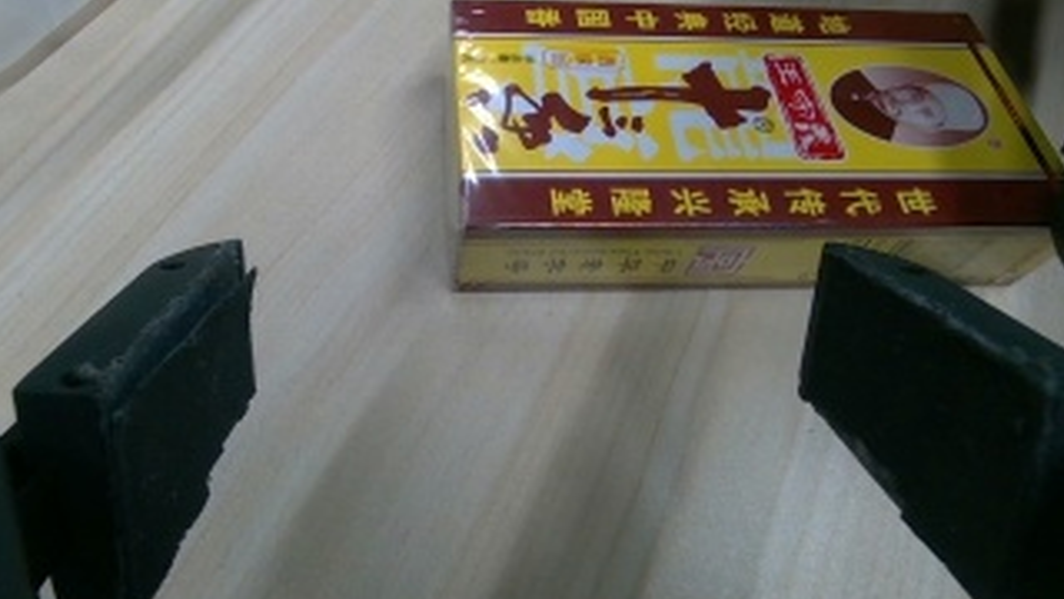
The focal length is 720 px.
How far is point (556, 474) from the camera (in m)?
0.129
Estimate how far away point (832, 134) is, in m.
0.141
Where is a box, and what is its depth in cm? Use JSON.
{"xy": [686, 141], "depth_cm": 13.8}
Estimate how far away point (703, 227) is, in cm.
12.9
